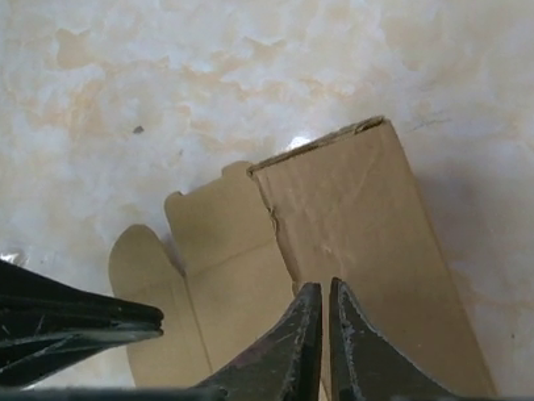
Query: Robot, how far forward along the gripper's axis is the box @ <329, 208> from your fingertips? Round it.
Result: Projected onto the approach axis, the distance from the fingertips to the box @ <329, 208> comes to 3cm.
